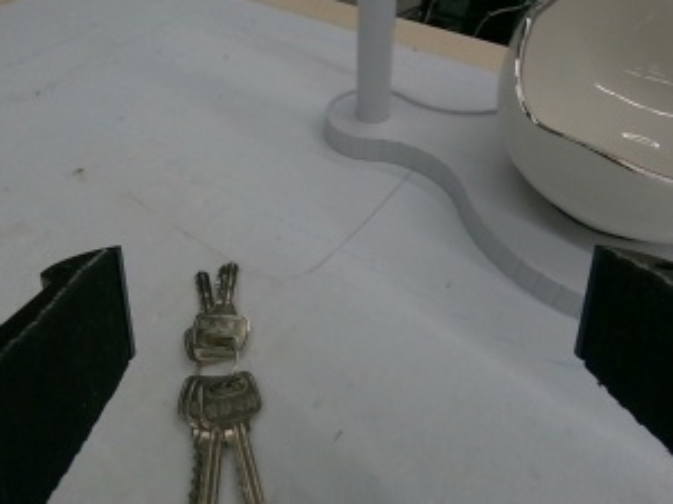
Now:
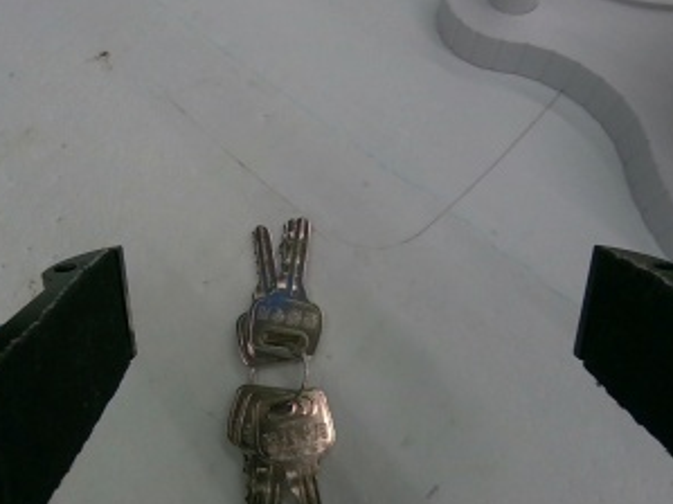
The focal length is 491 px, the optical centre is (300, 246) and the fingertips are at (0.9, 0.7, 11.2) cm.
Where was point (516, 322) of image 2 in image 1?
[394, 316]
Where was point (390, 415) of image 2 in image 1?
[303, 386]
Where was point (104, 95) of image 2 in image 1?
[79, 197]
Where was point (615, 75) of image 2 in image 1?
[442, 154]
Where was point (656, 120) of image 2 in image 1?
[470, 179]
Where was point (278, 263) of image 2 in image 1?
[215, 293]
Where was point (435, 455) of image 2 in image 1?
[338, 410]
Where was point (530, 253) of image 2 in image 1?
[400, 271]
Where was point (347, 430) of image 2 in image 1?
[270, 401]
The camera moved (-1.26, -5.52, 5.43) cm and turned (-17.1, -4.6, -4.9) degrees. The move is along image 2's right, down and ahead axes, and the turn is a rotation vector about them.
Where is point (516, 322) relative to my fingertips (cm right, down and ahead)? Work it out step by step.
Same point in image 1: (394, 316)
Lens distortion: small
Without the rotation = (394, 316) rotated by (17.1, 4.6, 4.9) degrees = (436, 178)
Disparity in y = 178 − 322 = -144 px
Pixels from centre = 178 − 246 = -68 px
Depth = (focal length × move down − pixels from centre × move ahead) ÷ disparity = (491 × (-5.52) − (-68) × 5.43) ÷ (-144) = (-2710.32 − (-369.24)) ÷ (-144) = -2341.08 ÷ (-144) = 16.3 cm
Right of the camera = (x − centre x) × depth ÷ focal length = (516 − 300) × 16.3 ÷ 491 = 7.2 cm
Down from the camera = (y − centre y) × depth ÷ focal length = (322 − 246) × 16.3 ÷ 491 = 2.5 cm
Offset = (right, down, depth) − fingertips = (7.2, 2.5, 16.3) − (0.9, 0.7, 11.2) = (6.3, 1.8, 5.1) cm
Between the fingers? no
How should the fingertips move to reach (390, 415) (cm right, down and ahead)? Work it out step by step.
Same point in image 1: (303, 386)
Lens distortion: small
Without the rotation = (303, 386) rotated by (17.1, 4.6, 4.9) degrees = (336, 238)
Disparity in y = 238 − 415 = -177 px
Pixels from centre = 238 − 246 = -8 px
Depth = (focal length × move down − pixels from centre × move ahead) ÷ disparity = (491 × (-5.52) − (-8) × 5.43) ÷ (-177) = (-2710.32 − (-43.44)) ÷ (-177) = -2666.88 ÷ (-177) = 15.1 cm
Right of the camera = (x − centre x) × depth ÷ focal length = (390 − 300) × 15.1 ÷ 491 = 2.8 cm
Down from the camera = (y − centre y) × depth ÷ focal length = (415 − 246) × 15.1 ÷ 491 = 5.2 cm
Offset = (right, down, depth) − fingertips = (2.8, 5.2, 15.1) − (0.9, 0.7, 11.2) = (1.9, 4.5, 3.9) cm
Between the fingers? no
